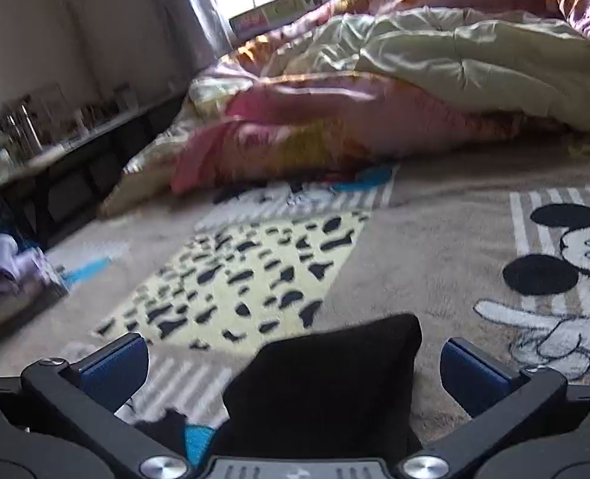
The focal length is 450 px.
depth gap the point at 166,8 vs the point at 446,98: 109.8 cm
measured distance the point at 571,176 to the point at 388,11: 55.9 cm
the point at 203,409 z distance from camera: 33.5 cm
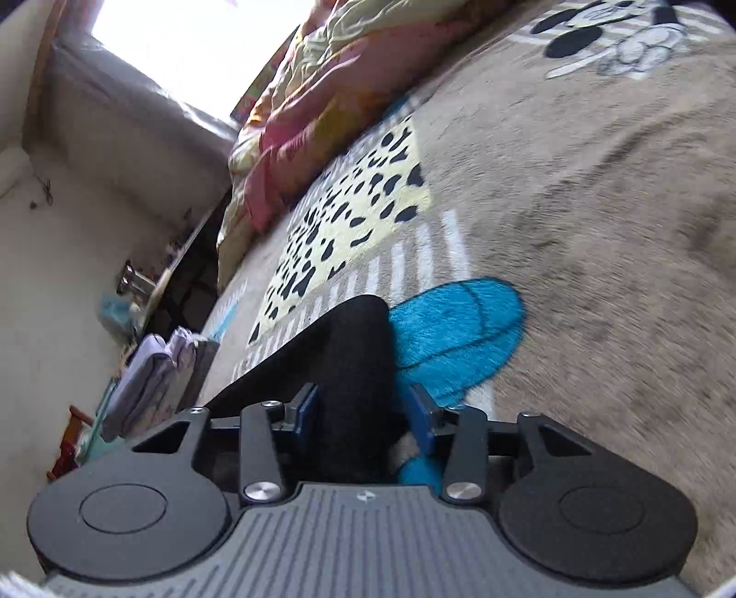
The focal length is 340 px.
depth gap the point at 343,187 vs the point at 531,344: 34.1 cm
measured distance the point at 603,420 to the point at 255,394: 19.4 cm
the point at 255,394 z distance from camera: 21.0 cm
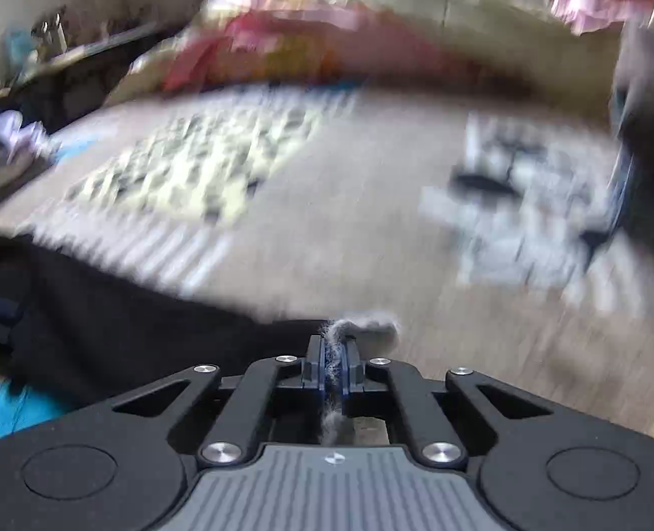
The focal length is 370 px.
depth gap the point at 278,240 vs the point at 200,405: 16.6 cm
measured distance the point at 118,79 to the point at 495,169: 231.6 cm
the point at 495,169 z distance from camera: 26.2 cm
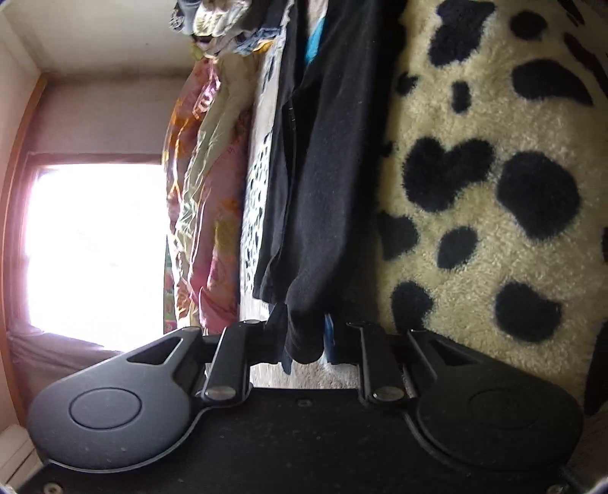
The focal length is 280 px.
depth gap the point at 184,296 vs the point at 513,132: 116.0 cm
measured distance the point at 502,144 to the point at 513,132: 0.5 cm
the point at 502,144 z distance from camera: 6.6 cm
